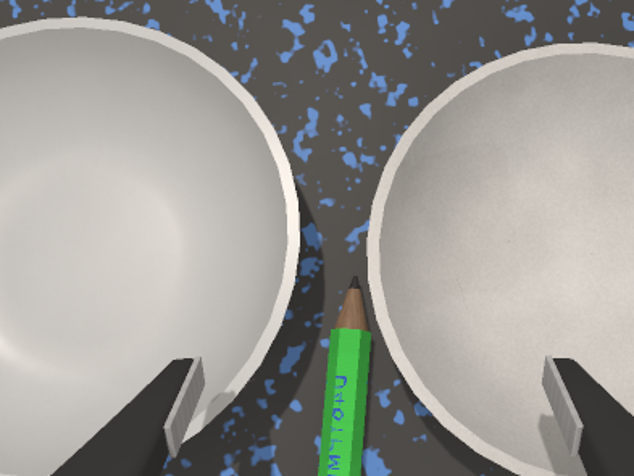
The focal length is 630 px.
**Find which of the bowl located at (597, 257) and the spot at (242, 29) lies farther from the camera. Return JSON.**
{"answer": "spot at (242, 29)"}

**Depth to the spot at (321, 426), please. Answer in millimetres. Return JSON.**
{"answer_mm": 167}

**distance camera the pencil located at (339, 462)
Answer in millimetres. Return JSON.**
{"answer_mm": 155}

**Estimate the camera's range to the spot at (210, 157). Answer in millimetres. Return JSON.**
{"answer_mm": 181}

